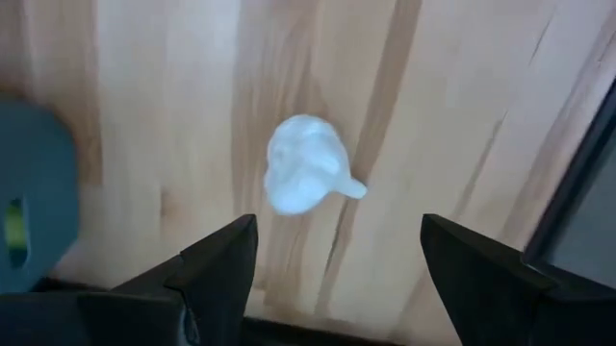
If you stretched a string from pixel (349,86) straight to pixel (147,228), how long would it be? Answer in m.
I get 0.188 metres.
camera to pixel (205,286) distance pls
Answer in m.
Roughly 0.067 metres.
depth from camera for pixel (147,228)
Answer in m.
The camera is 0.244 metres from pixel (147,228).
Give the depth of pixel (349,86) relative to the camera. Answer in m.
It's 0.200 metres away.
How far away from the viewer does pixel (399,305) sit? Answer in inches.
It's 10.4 inches away.
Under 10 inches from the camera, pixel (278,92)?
yep
